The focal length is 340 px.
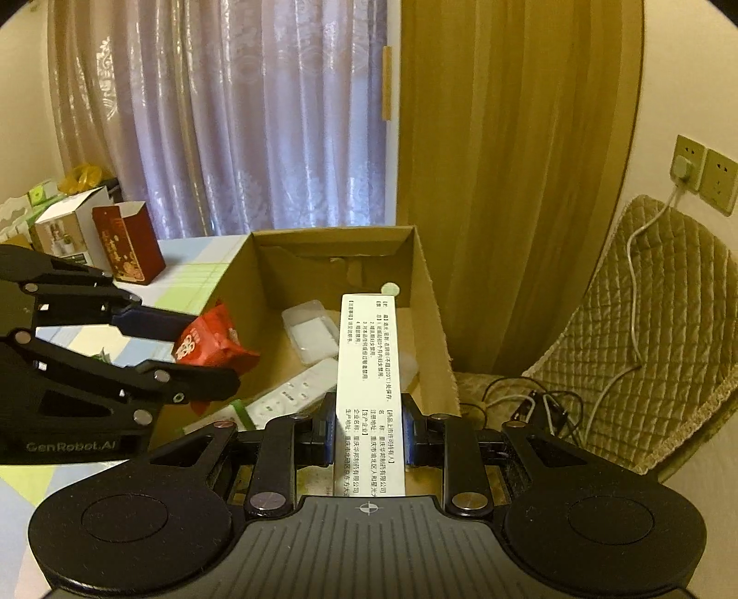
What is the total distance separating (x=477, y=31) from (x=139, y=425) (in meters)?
0.670

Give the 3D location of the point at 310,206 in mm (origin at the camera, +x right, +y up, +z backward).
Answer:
(-262, 518, -1516)

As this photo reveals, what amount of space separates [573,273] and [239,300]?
73.4 cm

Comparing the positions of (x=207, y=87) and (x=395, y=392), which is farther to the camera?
(x=207, y=87)

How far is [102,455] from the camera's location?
0.263 feet

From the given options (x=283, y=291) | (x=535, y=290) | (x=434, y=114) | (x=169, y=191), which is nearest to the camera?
(x=283, y=291)

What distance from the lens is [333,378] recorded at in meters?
0.370

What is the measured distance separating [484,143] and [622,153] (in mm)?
327

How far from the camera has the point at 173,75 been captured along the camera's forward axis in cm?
103.3

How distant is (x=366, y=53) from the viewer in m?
1.048

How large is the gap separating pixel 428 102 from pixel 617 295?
0.502 m

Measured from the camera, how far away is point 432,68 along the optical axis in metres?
0.469

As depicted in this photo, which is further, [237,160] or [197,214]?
[197,214]

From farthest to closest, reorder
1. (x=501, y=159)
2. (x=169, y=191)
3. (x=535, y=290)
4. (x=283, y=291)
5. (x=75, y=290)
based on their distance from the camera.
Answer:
(x=169, y=191) > (x=535, y=290) > (x=501, y=159) > (x=283, y=291) > (x=75, y=290)

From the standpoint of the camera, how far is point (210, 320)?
172 mm

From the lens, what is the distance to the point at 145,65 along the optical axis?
0.974 meters

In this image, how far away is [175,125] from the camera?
1.178 meters

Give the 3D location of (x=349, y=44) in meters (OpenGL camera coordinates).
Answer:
(-0.070, 1.066, -1.028)

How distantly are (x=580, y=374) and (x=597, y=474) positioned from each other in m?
0.723

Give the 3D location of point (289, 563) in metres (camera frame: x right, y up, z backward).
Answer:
(-0.012, -0.037, -0.041)

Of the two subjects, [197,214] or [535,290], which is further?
[197,214]

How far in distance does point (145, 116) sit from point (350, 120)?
37.81 inches

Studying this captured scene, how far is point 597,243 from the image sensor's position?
0.665m
